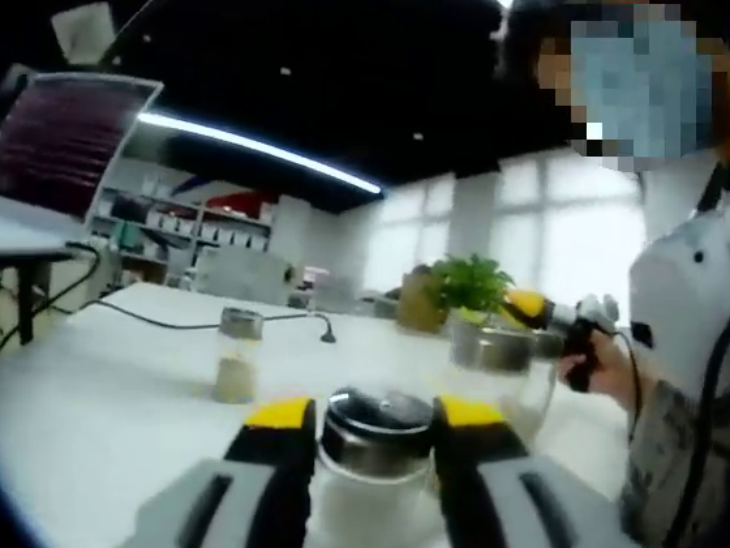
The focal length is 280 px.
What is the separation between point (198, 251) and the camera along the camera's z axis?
14.284 feet

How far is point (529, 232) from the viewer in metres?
2.42

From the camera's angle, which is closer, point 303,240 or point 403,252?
point 403,252

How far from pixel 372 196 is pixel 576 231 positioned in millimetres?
3790

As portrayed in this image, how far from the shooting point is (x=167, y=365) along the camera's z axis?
24.5cm

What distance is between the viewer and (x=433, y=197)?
372.6 cm

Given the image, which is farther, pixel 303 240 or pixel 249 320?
pixel 303 240

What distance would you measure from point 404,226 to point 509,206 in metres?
1.78

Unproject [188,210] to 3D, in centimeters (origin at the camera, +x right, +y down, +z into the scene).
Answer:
(-332.8, -119.9, 423.2)

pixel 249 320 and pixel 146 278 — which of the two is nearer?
pixel 249 320

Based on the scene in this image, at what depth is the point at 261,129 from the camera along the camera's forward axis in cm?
307.9

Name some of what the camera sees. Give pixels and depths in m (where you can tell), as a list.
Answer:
- white table (108, 414)
- black cable (185, 326)
- potted plant (468, 286): 1.019 m
- glass seasoning bottle (372, 466)
- screen (63, 140)

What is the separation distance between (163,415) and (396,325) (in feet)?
3.82

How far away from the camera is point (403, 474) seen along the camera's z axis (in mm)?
80

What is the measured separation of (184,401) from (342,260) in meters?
5.41

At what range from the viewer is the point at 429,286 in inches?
46.56

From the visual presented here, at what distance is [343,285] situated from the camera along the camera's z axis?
2986 millimetres

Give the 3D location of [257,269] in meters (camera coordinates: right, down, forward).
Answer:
(-0.645, -0.029, 1.542)
